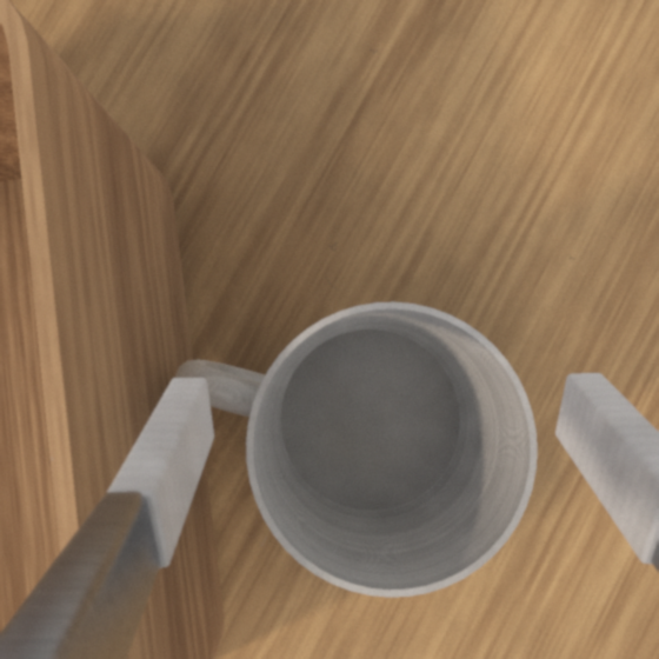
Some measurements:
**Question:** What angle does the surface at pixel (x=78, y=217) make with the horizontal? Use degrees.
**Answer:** 90

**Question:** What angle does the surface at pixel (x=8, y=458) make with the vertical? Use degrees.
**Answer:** 90

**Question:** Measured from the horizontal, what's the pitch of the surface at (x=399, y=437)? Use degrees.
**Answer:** 0

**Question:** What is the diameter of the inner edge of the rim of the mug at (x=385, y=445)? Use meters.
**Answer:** 0.07

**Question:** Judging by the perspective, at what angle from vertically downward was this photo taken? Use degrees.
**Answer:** 4

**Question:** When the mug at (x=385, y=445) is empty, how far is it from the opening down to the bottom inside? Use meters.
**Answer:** 0.06

